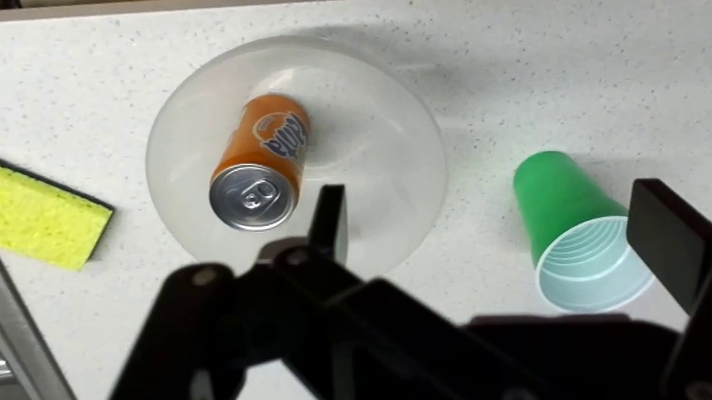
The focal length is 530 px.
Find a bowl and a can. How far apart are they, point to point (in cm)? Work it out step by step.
Bowl: pixel (384, 178), depth ≈ 45.7 cm
Can: pixel (269, 156), depth ≈ 33.3 cm
Gap across the image ≈ 7.5 cm
Depth gap = 45.7 - 33.3 = 12.4 cm
Straight-line distance = √(gap across the image² + depth gap²) = √(7.5² + 12.4²) = 14.5 cm
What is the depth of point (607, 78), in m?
0.431
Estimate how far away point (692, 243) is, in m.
0.122
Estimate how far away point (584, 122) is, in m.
0.450
